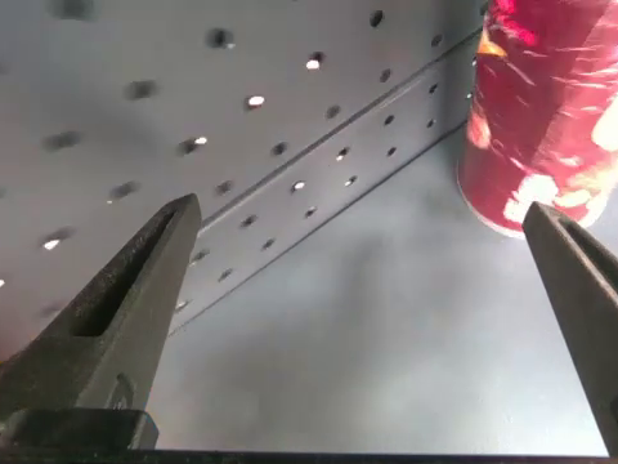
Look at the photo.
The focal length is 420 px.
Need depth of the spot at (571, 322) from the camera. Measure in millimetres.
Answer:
98 millimetres.
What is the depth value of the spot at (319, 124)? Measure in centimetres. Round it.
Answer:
Its depth is about 16 centimetres.
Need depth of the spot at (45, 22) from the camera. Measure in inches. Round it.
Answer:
About 4 inches from the camera.
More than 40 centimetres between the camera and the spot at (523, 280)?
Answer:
No.
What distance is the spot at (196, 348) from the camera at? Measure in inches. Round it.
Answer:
Its depth is about 8 inches.
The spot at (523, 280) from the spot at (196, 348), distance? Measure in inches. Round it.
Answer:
I'd say 6 inches.
